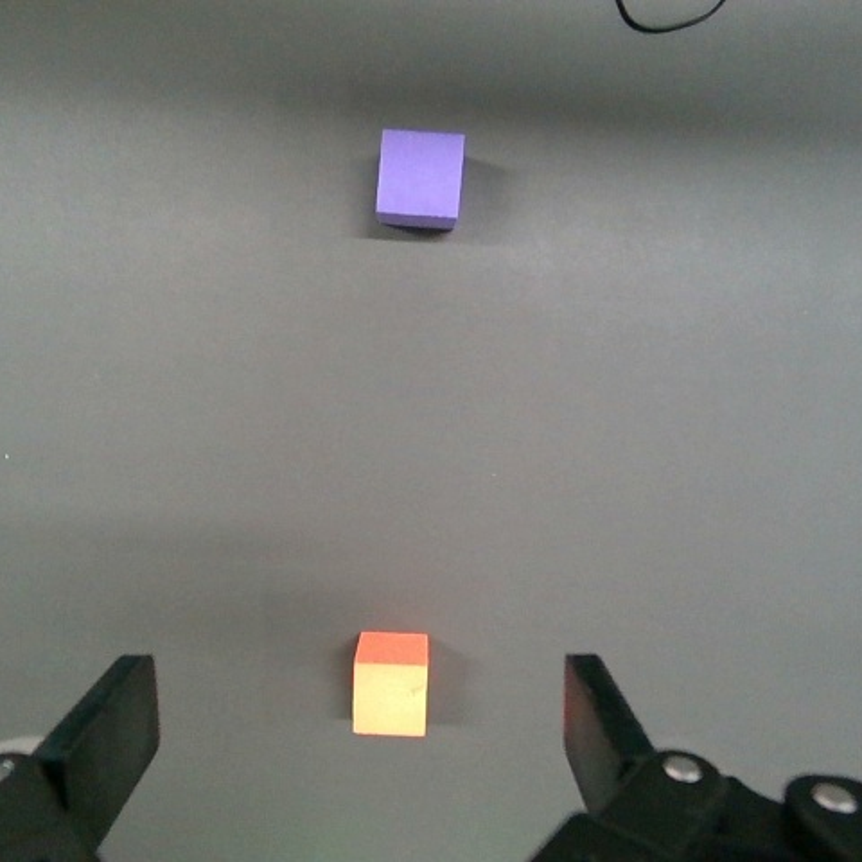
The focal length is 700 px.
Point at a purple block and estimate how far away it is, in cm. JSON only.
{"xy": [421, 176], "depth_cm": 51.1}
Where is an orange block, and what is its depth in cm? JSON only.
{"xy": [390, 683], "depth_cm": 56.6}
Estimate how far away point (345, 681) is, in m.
0.631
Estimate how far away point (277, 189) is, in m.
0.571
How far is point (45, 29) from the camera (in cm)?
56.1
